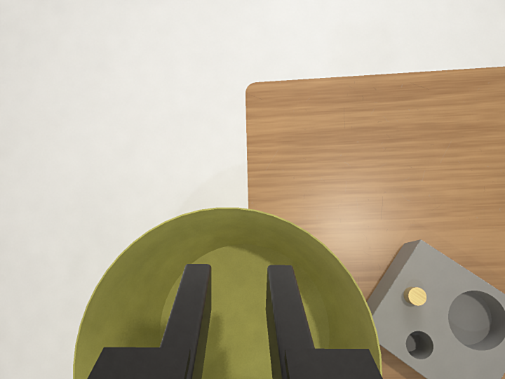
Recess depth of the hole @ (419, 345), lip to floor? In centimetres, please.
3.2 centimeters.

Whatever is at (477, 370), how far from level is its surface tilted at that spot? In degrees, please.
0 degrees.

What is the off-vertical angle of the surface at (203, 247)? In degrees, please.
12 degrees.

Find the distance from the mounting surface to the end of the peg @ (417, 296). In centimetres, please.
1.3 centimeters.

